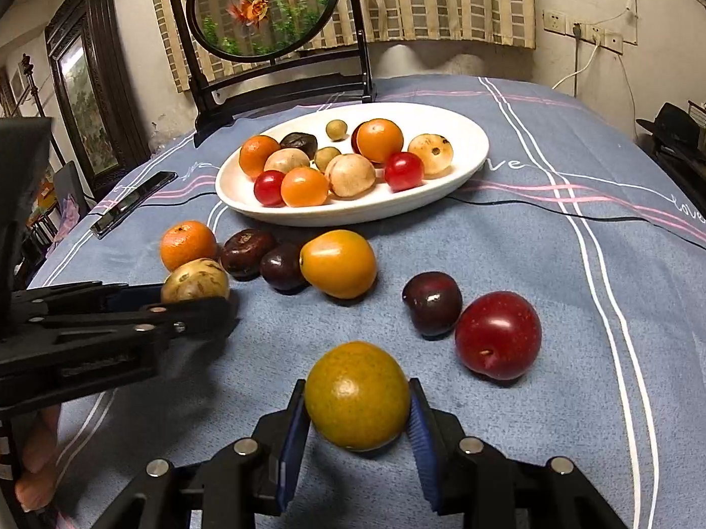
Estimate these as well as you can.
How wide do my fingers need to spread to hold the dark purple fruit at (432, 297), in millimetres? ~26mm
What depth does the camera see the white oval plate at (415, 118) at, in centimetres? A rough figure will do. ~30cm
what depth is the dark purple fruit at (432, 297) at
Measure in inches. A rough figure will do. ~6in
